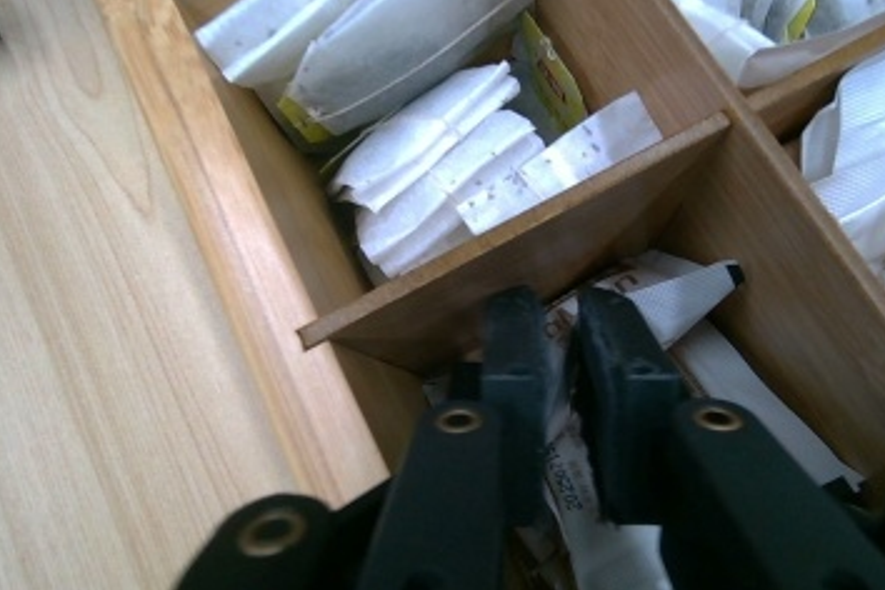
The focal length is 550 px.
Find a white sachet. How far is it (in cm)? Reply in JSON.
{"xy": [411, 141], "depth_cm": 10.5}
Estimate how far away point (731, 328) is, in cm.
9.9
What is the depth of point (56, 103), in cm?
17.6
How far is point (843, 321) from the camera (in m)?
0.080
